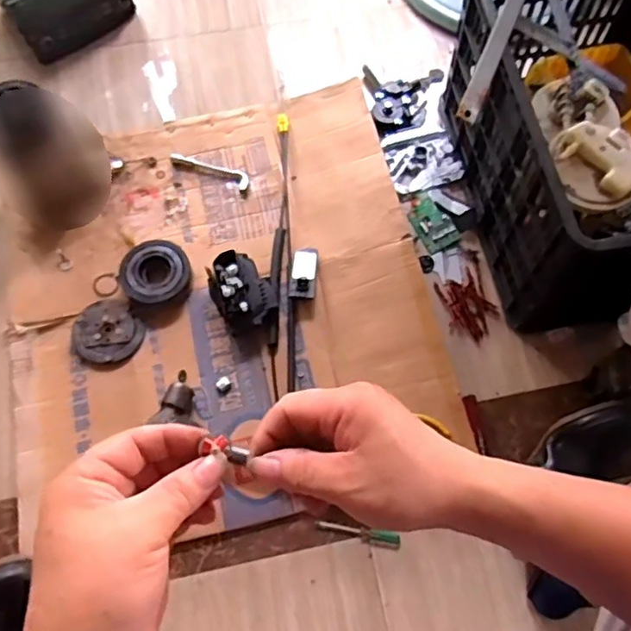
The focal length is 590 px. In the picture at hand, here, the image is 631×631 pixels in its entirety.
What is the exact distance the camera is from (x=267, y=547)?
2.637 feet

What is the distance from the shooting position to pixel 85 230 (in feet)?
3.285

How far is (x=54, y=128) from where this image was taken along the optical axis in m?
0.946

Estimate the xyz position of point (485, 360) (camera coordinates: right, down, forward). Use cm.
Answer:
(26.7, 7.1, 89.4)

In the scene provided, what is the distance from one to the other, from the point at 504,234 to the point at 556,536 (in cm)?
64.1

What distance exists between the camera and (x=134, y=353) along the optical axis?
90.2cm

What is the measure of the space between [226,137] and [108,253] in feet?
0.936

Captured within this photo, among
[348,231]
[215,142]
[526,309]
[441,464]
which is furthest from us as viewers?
[215,142]

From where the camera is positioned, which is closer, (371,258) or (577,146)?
(577,146)

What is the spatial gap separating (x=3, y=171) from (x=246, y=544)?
2.221 feet

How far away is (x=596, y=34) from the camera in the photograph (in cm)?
98.0

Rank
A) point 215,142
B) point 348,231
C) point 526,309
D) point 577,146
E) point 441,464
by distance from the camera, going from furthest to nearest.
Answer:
point 215,142
point 348,231
point 526,309
point 577,146
point 441,464

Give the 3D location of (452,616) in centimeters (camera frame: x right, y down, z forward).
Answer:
(18.6, 40.9, 76.6)

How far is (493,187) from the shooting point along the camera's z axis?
2.921ft

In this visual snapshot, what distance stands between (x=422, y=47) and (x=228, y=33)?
1.242ft

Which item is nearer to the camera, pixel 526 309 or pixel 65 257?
pixel 526 309

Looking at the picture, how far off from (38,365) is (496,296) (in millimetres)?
716

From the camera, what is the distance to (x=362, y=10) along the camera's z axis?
1186mm

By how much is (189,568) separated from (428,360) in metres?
0.443

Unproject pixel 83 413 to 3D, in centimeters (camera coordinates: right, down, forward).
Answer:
(-33.6, 14.4, 87.6)

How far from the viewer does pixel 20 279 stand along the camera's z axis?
975 mm

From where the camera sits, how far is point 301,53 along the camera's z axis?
1.144 m
